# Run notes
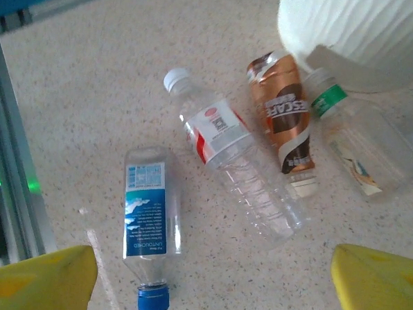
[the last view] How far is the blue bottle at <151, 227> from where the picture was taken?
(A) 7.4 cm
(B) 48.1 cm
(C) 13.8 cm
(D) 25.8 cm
D

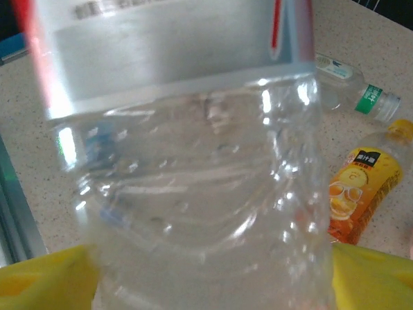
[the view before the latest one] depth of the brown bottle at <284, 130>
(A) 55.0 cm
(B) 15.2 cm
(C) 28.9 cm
C

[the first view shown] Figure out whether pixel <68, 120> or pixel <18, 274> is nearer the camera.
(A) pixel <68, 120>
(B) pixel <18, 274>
B

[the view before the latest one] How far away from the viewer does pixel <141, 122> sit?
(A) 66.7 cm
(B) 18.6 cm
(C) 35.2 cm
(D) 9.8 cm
C

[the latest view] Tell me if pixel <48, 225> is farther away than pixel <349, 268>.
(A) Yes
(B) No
A

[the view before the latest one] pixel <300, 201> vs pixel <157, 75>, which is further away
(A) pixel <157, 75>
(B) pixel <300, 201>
A

